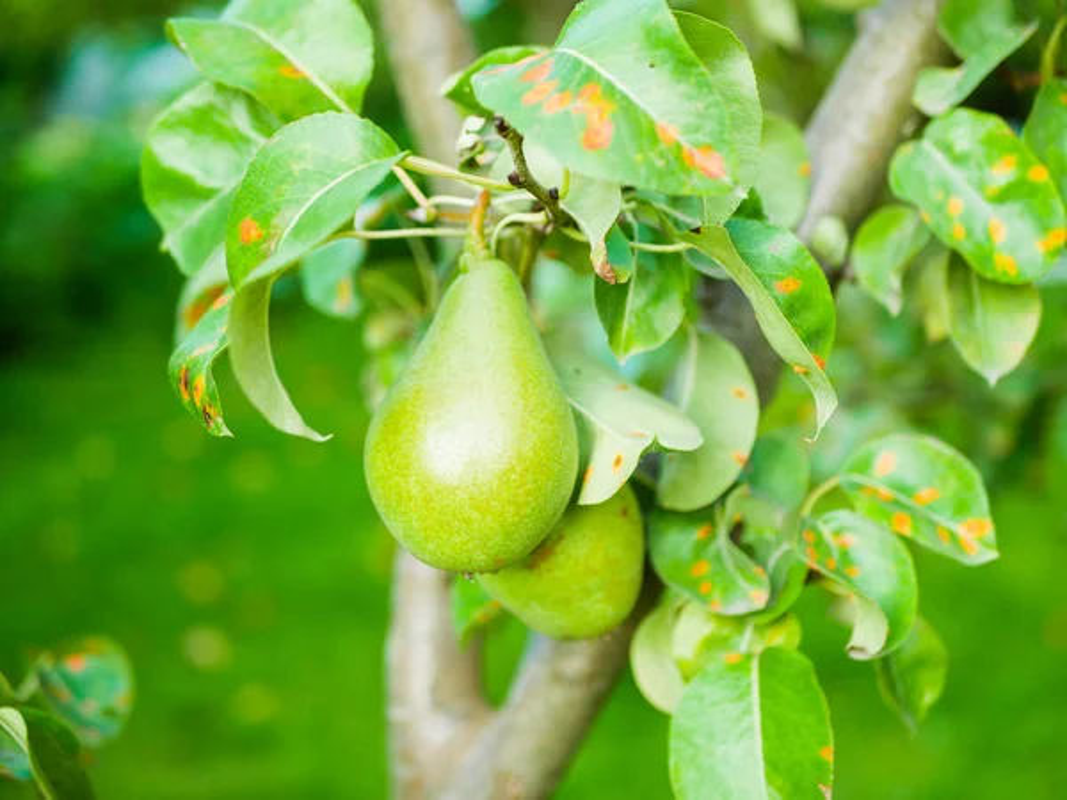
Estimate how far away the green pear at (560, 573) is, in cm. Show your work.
Edges: (490, 598), (635, 494)
Real size ≈ 9.2 cm
Size in the image = sqrt((635 - 490)^2 + (598 - 494)^2) = 178 px
Focal length ≈ 1180 px
Depth = focal length * real size / size in the image = 1180 * 9.2 / 178 = 61.0 cm
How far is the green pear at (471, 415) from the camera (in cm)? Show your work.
Edges: (473, 261), (473, 574)
Real size ≈ 13.5 cm
Size in the image = 574 - 261 = 313 px
Depth = focal length * real size / size in the image = 1180 * 13.5 / 313 = 50.9 cm
